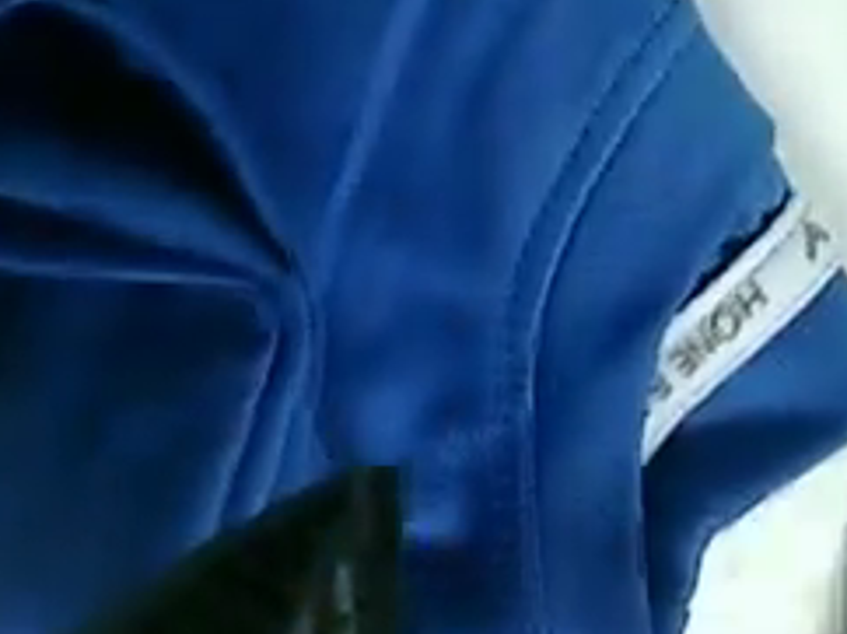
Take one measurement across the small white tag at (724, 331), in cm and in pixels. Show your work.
Physical size ≈ 3.2 cm
Endpoints: (645, 415), (825, 224)
Size in pixels = √((825 − 645)² + (415 − 224)²) = 262 px
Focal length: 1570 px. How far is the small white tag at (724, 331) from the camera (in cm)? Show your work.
Depth = focal length × physical size / size in pixels = 1570 × 3.2 / 262 = 19.2 cm
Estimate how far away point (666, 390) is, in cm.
19.3
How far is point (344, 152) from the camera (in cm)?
18.1
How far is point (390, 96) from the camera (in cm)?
18.0
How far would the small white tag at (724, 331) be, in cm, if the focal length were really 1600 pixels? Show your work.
Depth = focal length × physical size / size in pixels = 1600 × 3.2 / 262 = 19.5 cm
